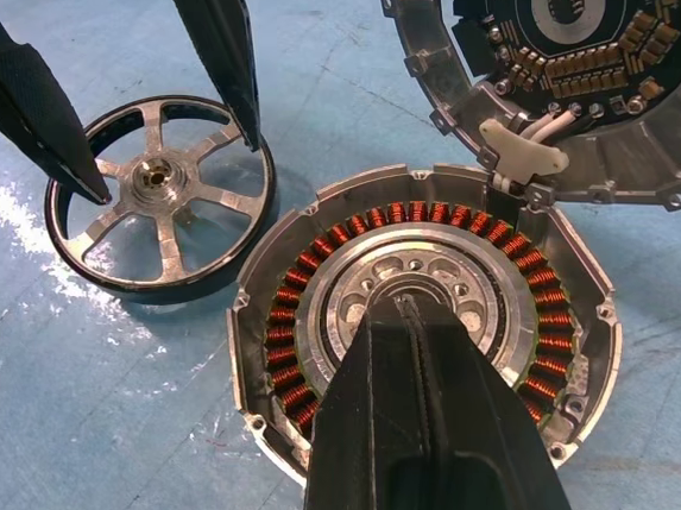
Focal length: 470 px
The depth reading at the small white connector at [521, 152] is 121 mm.
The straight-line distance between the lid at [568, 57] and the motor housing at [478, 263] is 54 mm.
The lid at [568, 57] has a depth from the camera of 103 mm.
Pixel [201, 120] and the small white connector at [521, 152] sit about 171 mm from each other.
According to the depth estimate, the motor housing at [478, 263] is 127 mm from the camera.
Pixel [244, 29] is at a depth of 139 mm.
